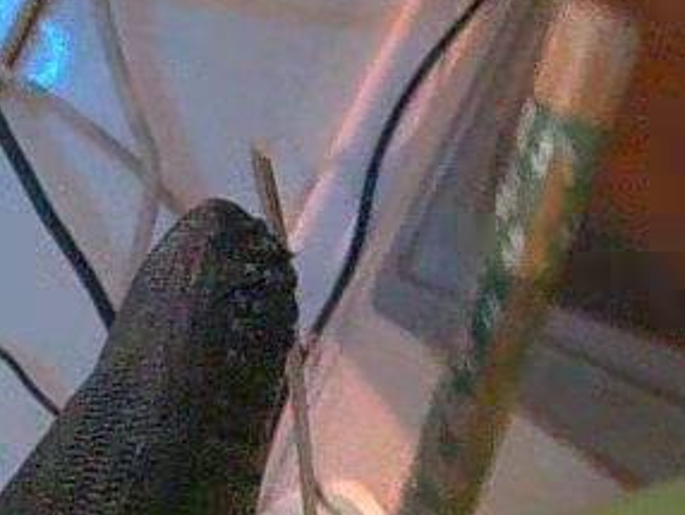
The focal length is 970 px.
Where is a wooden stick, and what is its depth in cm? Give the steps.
Position in the image: (511, 322)
Edge pixels: (431, 405), (504, 430)
Apparent span = sqrt((504 - 431)**2 + (430 - 405)**2) = 77 px
True span ~ 1.1 cm
Depth = focal length * true span / apparent span = 970 * 1.1 / 77 = 13.9 cm
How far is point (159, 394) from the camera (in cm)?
7.2
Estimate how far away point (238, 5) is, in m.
0.50
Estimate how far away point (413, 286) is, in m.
0.43
